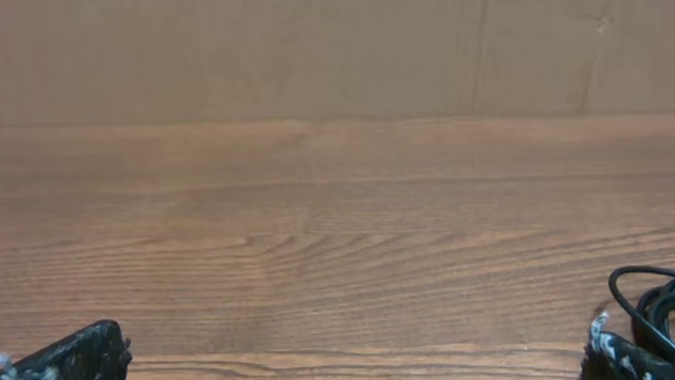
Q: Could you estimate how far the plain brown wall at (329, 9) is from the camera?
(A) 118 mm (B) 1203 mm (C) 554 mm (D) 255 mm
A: C
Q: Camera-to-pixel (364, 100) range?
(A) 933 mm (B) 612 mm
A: B
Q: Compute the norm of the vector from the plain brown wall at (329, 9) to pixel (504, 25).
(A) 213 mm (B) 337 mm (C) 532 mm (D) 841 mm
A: A
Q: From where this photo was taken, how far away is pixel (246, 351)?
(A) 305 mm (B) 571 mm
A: A
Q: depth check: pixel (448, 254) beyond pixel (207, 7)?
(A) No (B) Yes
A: A
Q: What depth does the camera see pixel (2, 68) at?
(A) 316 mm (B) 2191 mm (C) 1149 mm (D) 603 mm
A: D
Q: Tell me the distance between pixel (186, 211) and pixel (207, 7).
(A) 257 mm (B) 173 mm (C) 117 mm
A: A
